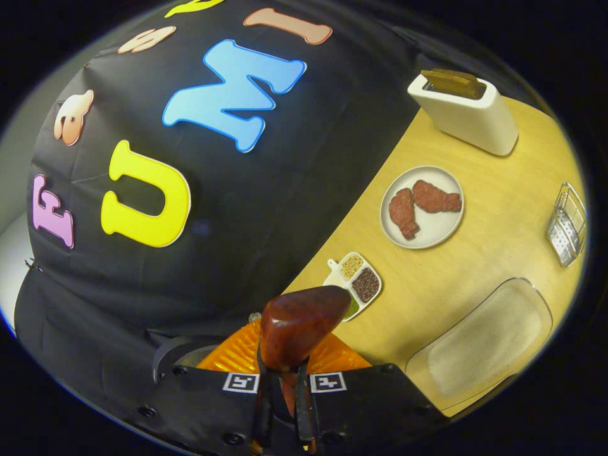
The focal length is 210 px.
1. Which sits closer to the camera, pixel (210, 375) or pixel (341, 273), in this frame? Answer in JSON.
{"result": "pixel (210, 375)"}
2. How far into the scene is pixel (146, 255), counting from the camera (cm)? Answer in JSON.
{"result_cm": 54}
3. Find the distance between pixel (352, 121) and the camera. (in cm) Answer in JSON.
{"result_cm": 57}
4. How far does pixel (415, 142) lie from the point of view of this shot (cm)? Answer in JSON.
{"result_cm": 49}
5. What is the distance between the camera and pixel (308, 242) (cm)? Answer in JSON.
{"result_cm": 71}
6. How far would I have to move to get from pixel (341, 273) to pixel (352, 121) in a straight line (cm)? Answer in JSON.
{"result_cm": 54}
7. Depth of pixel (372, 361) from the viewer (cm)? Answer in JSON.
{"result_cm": 34}
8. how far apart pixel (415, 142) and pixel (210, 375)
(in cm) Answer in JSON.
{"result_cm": 67}
